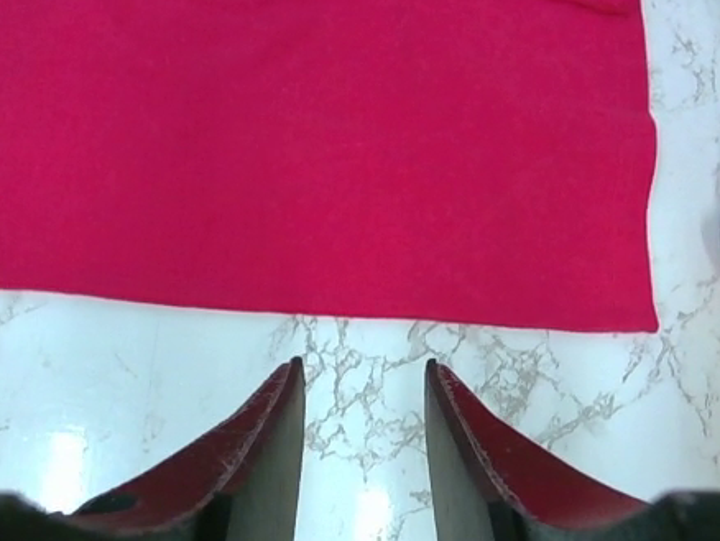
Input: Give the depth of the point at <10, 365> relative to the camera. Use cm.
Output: 29.8 cm.
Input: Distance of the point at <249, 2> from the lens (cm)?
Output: 36.8 cm.
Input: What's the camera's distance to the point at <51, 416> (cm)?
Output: 29.5 cm.
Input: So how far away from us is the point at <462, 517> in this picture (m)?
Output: 0.092 m.
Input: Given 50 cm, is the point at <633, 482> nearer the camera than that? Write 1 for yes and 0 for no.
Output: 1
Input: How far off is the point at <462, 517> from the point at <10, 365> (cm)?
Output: 27.3 cm.
